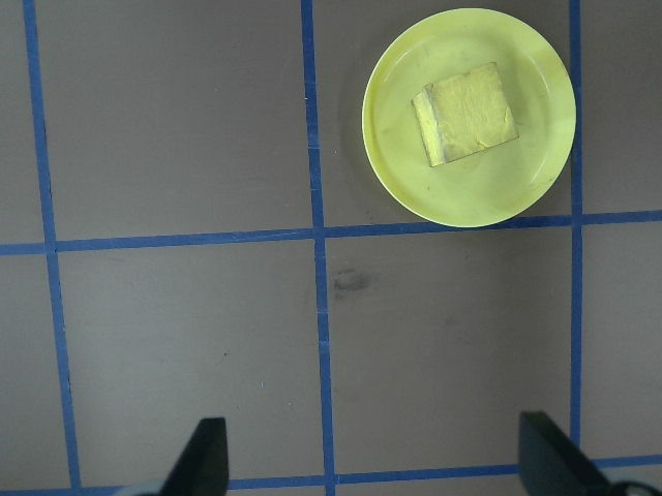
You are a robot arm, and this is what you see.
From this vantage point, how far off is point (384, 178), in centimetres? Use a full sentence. The image puts point (384, 178) at a depth of 42.1 centimetres.
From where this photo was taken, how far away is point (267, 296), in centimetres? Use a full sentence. Point (267, 296) is at a depth of 44.3 centimetres.
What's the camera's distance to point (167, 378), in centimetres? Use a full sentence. The z-distance from the camera to point (167, 378) is 45.0 centimetres.
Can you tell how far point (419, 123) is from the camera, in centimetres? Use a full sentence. The depth of point (419, 123) is 42.5 centimetres.
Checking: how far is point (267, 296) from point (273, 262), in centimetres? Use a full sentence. The actual distance between point (267, 296) and point (273, 262) is close to 3.2 centimetres.
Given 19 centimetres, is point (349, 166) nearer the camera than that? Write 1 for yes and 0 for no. 0
